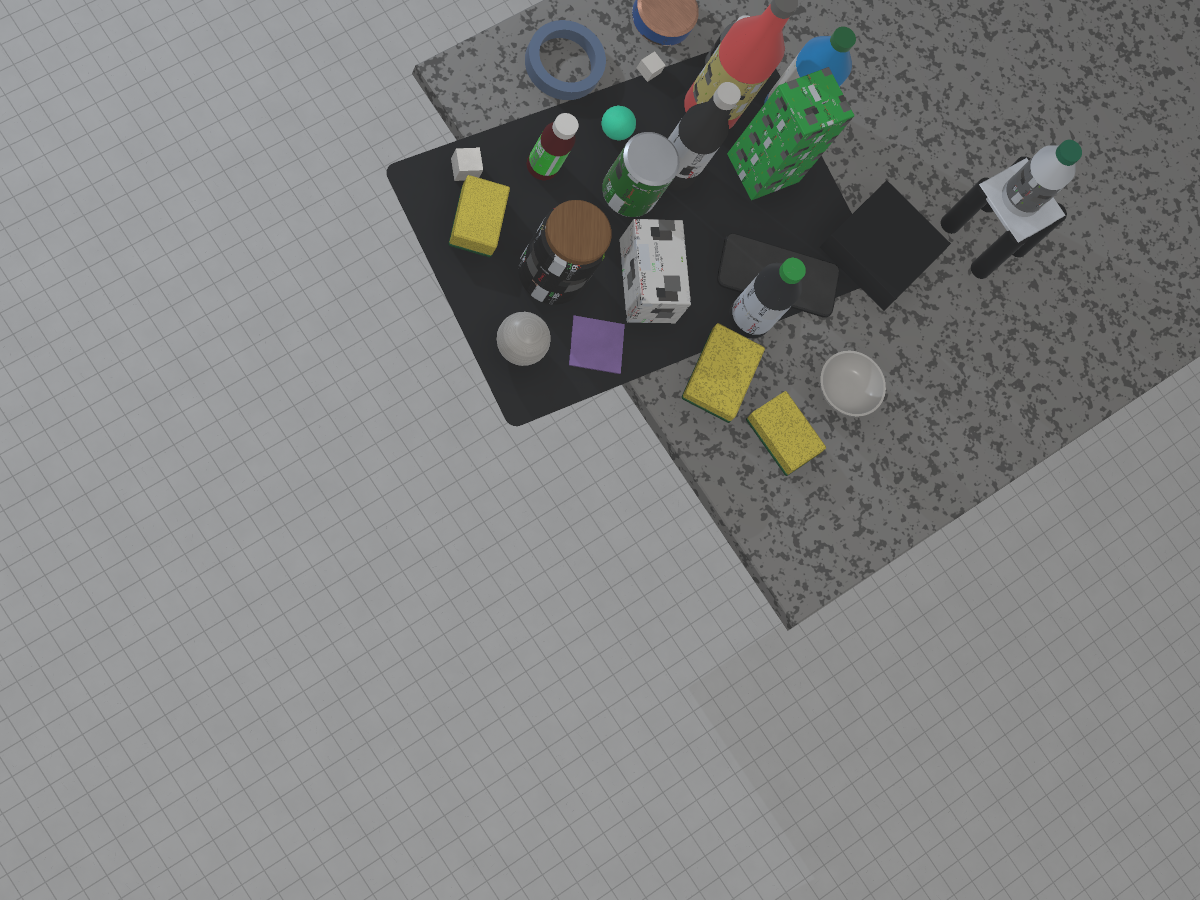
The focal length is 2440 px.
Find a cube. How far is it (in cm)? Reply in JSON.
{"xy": [466, 163], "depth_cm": 309.5}
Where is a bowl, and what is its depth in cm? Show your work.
Position in the image: (852, 383)
Opposite edges: (828, 359), (876, 407)
Size in pixels = √((876 − 828)² + (407 − 359)²) = 68 px
Real size ≈ 8.8 cm
Depth = focal length × real size ÷ size in pixels = 2440 × 8.8 ÷ 68 = 315.8 cm
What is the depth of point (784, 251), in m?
3.203
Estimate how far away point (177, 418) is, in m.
3.722
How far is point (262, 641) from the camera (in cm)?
365.2
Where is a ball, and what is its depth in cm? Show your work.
Position in the image: (523, 338)
Opposite edges: (524, 312), (524, 365)
Size in pixels = 365 − 312 = 53 px
Real size ≈ 6.5 cm
Depth = focal length × real size ÷ size in pixels = 2440 × 6.5 ÷ 53 = 299.2 cm
